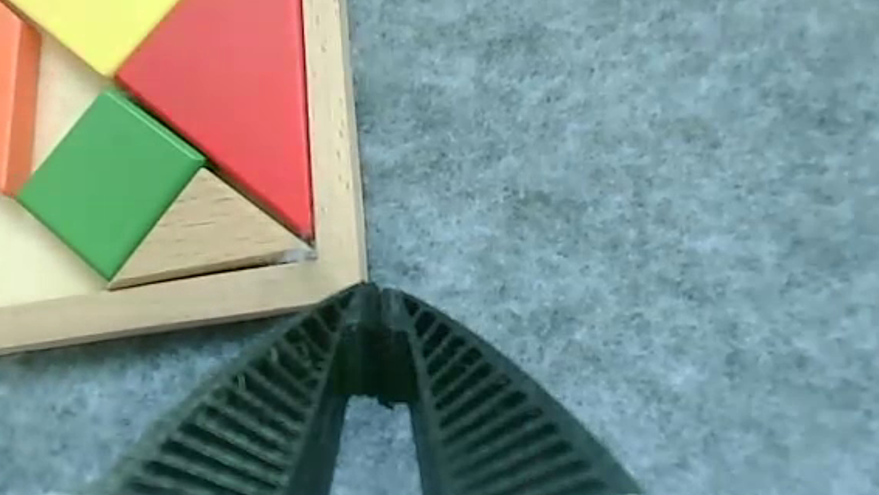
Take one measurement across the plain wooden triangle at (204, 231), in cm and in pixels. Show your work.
Actual size ≈ 2.2 cm
Edges: (196, 175), (211, 271)
Size in pixels = √((211 - 196)² + (271 - 175)²) = 97 px
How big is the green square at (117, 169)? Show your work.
Actual size ≈ 3.4 cm
Edges: (61, 240), (156, 121)
Size in pixels = √((156 - 61)² + (240 - 121)²) = 152 px
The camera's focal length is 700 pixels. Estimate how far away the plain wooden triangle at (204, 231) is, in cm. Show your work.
Distance from the camera = focal length × actual size / size in pixels = 700 × 2.2 / 97 = 15.9 cm
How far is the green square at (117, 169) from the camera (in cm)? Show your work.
Distance from the camera = focal length × actual size / size in pixels = 700 × 3.4 / 152 = 15.7 cm
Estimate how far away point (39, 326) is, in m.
0.154
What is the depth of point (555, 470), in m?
0.085
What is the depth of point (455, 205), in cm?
15.2
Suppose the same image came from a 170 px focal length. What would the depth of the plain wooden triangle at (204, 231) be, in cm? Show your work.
Distance from the camera = focal length × actual size / size in pixels = 170 × 2.2 / 97 = 3.9 cm
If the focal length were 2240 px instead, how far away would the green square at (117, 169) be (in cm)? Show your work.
Distance from the camera = focal length × actual size / size in pixels = 2240 × 3.4 / 152 = 50.1 cm
